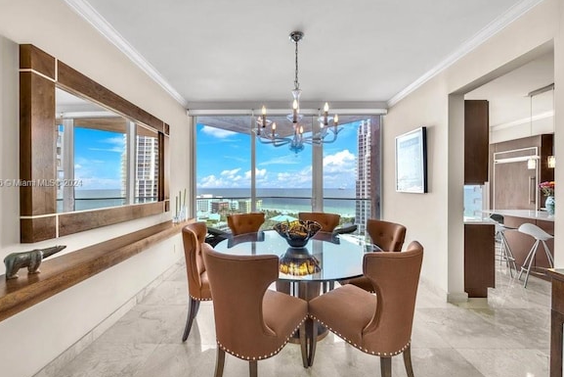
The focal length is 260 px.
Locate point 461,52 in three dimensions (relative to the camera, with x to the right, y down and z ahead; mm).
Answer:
(1833, -1394, 2768)

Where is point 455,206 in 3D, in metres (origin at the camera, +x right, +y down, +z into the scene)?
(1.92, 0.19, 3.04)

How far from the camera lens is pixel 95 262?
5.91 feet

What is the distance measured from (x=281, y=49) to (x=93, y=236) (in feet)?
8.04

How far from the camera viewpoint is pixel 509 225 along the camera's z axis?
14.3ft

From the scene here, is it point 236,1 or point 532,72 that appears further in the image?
point 532,72

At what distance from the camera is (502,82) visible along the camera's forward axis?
12.2 ft

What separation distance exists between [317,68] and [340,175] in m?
2.14

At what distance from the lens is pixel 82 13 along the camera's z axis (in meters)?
1.94

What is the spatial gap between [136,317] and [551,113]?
7.40 meters

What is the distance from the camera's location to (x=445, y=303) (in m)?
3.05

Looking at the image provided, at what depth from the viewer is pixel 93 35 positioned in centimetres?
212

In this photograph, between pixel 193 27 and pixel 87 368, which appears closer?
pixel 87 368

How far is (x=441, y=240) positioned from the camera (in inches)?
125

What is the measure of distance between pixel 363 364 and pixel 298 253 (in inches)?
36.1

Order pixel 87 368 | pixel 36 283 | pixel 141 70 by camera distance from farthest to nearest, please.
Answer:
pixel 141 70 > pixel 87 368 > pixel 36 283

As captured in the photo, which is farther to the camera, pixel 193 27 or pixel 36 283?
pixel 193 27

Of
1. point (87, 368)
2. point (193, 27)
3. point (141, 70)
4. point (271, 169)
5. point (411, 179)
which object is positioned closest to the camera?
point (87, 368)

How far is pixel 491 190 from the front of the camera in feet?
21.2

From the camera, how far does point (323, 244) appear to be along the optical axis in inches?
102

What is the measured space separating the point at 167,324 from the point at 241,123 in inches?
130

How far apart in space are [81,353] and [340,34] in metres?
3.43

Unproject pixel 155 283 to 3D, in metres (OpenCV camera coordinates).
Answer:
(-1.59, 1.18, 3.28)
